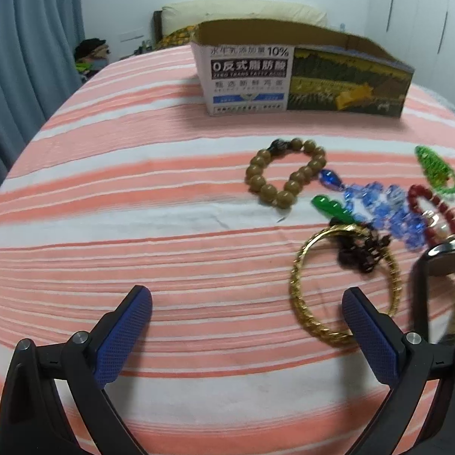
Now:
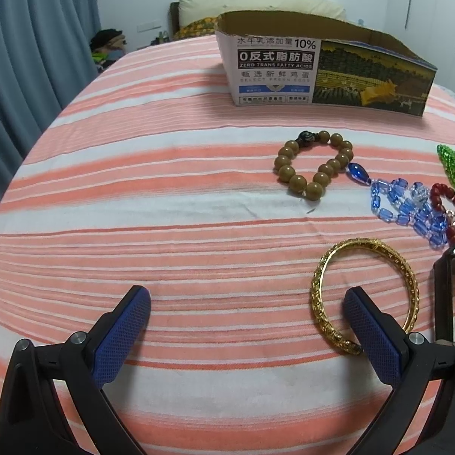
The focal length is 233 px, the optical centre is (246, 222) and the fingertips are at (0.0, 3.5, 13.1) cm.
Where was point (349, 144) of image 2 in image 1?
[321, 150]
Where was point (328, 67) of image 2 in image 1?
[302, 73]
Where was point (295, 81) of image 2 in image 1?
[268, 89]
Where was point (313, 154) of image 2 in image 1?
[285, 162]
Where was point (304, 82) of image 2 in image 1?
[278, 90]
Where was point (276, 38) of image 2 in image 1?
[249, 47]
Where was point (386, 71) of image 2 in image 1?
[361, 75]
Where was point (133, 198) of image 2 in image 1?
[108, 212]
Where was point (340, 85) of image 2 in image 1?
[315, 90]
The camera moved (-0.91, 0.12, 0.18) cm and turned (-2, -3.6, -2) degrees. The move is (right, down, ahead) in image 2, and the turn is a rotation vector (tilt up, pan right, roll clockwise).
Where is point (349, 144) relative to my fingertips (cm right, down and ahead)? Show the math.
In image 1: (321, 150)
Lens distortion: too large to triangulate
Depth by eye ≈ 17.1 cm
Right of the camera ≈ 8.5 cm
Down from the camera ≈ -6.5 cm
From the fingertips = (right, down, depth) − fingertips = (8.5, -6.5, 17.1) − (0.0, 3.5, 13.1) = (8.5, -10.0, 4.0) cm
If I closed now, would that point be between the fingertips? no
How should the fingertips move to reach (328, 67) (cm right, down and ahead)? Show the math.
In image 1: (302, 73)
Lens distortion: too large to triangulate
Depth by eye ≈ 18.8 cm
Right of the camera ≈ 8.5 cm
Down from the camera ≈ -16.0 cm
From the fingertips = (right, down, depth) − fingertips = (8.5, -16.0, 18.8) − (0.0, 3.5, 13.1) = (8.5, -19.5, 5.7) cm
If I closed now, would that point be between the fingertips? no
